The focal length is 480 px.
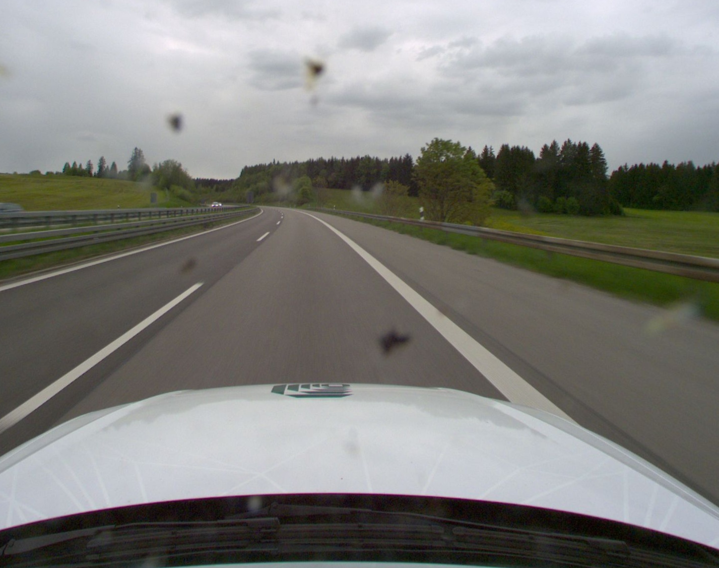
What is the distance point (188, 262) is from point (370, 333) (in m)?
8.46

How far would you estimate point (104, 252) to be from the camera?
14556 mm

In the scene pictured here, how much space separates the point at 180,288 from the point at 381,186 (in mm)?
58938

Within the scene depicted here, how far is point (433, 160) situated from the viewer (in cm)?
3887

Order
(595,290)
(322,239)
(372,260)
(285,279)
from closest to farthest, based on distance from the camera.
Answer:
(595,290) < (285,279) < (372,260) < (322,239)

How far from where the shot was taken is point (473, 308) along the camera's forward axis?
280 inches

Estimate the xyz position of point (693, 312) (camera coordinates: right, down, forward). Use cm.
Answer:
(426, 30, 692)

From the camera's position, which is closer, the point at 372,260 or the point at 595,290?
the point at 595,290

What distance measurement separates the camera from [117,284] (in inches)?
357

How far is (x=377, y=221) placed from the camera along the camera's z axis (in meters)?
34.4

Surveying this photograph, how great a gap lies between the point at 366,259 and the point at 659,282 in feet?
21.8

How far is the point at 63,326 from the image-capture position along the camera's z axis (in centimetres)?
592

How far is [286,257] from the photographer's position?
1355 cm

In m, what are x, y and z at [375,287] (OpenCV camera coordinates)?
(0.25, 0.04, 8.61)

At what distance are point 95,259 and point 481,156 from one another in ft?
110

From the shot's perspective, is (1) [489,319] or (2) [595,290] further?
(2) [595,290]

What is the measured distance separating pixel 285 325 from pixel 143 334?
5.57 feet

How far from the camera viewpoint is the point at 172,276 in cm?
1022

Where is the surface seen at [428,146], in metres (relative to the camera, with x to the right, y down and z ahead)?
(6.10, -12.09, 42.50)

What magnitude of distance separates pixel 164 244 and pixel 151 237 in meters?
1.28

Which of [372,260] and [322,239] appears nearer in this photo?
[372,260]

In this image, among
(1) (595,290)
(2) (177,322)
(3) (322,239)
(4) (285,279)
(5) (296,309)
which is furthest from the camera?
(3) (322,239)

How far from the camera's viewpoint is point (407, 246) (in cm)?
1687
